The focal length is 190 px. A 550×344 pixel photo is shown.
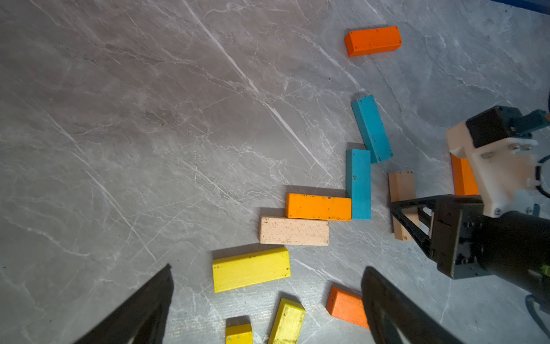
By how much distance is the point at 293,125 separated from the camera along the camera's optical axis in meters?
0.263

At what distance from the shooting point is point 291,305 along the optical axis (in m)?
0.226

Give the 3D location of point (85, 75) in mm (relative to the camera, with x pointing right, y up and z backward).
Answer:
(-206, 99, -216)

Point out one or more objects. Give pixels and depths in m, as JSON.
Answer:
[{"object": "light orange plank", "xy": [318, 207], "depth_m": 0.243}, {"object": "teal plank", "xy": [358, 184], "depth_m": 0.259}]

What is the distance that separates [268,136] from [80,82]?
22.0cm

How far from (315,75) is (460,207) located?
218 mm

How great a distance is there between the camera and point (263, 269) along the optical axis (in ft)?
0.726

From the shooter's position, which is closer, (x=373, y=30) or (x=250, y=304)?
(x=250, y=304)

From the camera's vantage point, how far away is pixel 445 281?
28.9 centimetres

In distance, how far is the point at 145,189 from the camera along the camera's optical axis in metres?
0.218

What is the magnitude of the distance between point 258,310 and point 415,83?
0.393m

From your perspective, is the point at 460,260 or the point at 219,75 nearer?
the point at 460,260

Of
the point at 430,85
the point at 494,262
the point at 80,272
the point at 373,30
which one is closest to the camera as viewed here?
the point at 494,262

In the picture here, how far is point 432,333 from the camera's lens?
0.198 ft

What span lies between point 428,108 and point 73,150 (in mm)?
490

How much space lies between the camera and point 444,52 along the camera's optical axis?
13.18 inches

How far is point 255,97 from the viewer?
0.837 ft

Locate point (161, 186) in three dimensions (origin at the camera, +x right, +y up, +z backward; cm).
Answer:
(-12.3, -1.9, -22.1)
